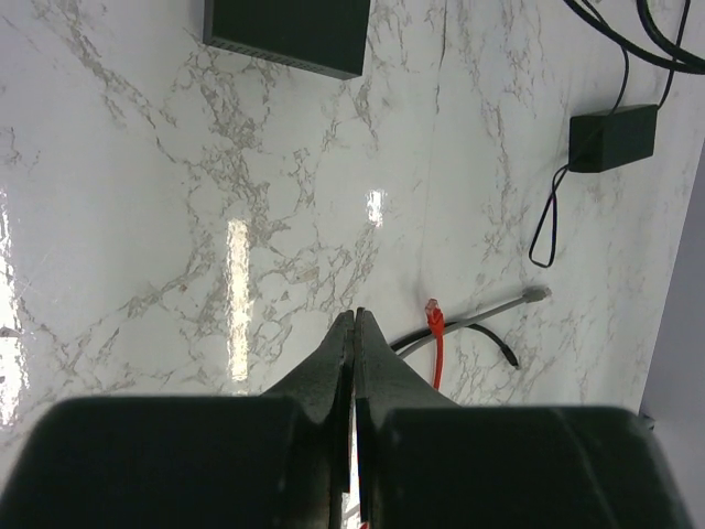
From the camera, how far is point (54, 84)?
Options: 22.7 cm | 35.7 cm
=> 22.7 cm
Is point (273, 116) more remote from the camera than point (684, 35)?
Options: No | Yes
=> No
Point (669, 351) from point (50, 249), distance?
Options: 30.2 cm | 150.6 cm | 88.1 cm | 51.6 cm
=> 88.1 cm
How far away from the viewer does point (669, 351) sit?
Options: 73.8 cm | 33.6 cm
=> 73.8 cm
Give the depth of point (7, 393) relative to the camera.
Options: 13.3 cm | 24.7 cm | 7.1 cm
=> 24.7 cm
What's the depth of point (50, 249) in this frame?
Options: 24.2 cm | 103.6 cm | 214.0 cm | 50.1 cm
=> 24.2 cm
